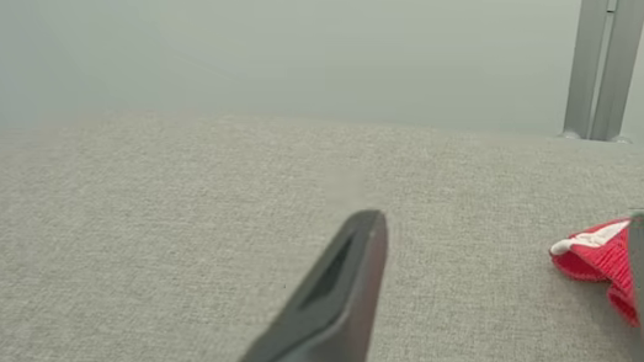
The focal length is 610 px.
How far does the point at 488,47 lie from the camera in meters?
0.729

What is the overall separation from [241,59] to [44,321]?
0.561 meters

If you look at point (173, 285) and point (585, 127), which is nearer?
point (173, 285)

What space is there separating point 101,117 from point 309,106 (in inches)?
13.45

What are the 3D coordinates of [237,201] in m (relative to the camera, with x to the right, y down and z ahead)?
(-0.048, 0.012, 0.388)

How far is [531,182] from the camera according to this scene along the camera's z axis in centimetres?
38.1

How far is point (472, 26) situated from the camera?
0.722 m

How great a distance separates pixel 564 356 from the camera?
0.813ft

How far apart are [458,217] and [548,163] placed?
0.350 ft

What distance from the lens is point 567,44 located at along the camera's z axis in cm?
70.0

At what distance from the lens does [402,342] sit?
0.878ft

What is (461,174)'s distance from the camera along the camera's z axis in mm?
397

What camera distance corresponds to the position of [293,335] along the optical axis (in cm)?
8.1

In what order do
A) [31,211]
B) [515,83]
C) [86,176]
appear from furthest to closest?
[515,83], [86,176], [31,211]

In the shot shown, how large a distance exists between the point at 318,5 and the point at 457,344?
580 millimetres

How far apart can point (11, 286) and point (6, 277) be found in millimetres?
10

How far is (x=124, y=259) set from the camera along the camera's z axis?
34.7 centimetres

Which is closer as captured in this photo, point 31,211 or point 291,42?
point 31,211

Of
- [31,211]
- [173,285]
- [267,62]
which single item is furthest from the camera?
[267,62]

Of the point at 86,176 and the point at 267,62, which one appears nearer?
the point at 86,176

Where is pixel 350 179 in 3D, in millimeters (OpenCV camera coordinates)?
(19, -2, 399)

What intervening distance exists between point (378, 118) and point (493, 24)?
198 millimetres

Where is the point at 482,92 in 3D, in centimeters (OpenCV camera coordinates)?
(20.5, -11.6, 76.0)
